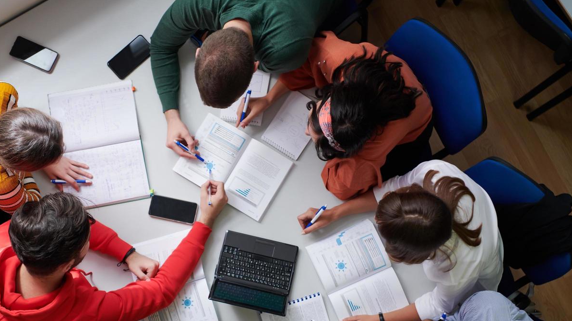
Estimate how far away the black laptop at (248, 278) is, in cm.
155.3
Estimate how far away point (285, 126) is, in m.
1.71
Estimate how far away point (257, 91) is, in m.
1.75
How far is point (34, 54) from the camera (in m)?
1.72
